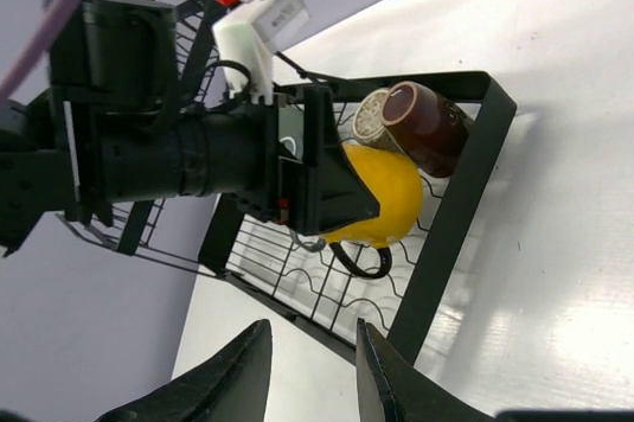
To grasp the dark brown mug @ column 430, row 128, the jaws have to slide right.
Measured sideways from the fingers, the position of the yellow mug @ column 391, row 176 is 59 millimetres to the right.
The z-distance from the camera to the yellow mug @ column 391, row 176 is 405 millimetres.
The camera is separated from the dark brown mug @ column 430, row 128 by 410 millimetres.
